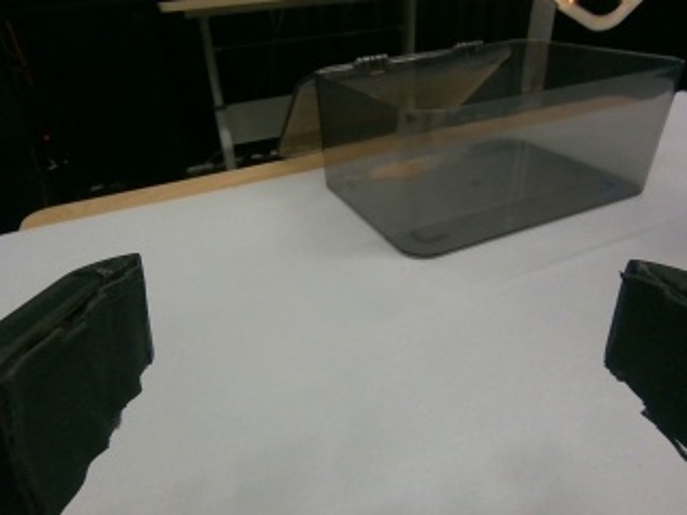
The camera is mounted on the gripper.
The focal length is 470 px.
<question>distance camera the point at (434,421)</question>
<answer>Roughly 20.4 cm.</answer>
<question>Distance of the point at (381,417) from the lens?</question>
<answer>Roughly 20.8 cm.</answer>
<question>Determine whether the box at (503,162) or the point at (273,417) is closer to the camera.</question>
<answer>The point at (273,417).</answer>
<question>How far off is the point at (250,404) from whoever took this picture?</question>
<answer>Roughly 21.8 cm.</answer>
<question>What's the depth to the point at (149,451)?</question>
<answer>Roughly 19.9 cm.</answer>
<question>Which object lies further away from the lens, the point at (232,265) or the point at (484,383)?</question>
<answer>The point at (232,265).</answer>
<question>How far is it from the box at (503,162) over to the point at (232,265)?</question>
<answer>Roughly 19.2 cm.</answer>
